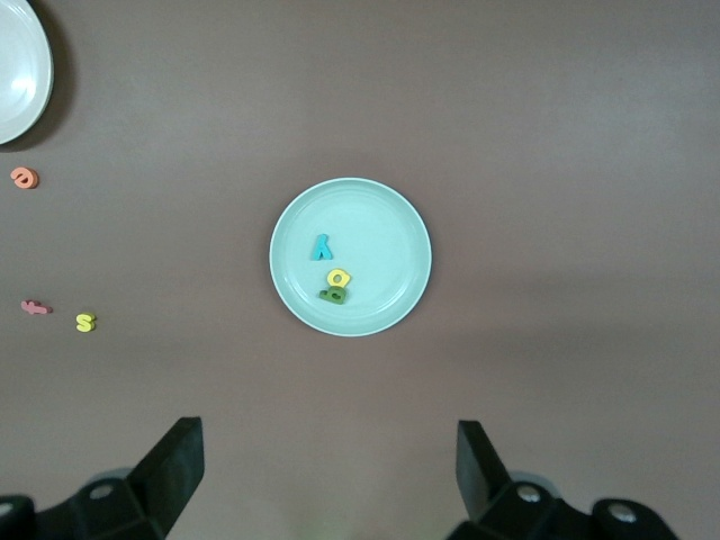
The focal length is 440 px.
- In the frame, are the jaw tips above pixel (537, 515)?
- yes
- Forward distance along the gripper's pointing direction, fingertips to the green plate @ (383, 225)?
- about 0.389 m
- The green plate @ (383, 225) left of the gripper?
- no
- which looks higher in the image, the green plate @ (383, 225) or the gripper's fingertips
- the green plate @ (383, 225)
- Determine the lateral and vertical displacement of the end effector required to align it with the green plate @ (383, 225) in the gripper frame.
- 0.040 m right, 0.073 m up
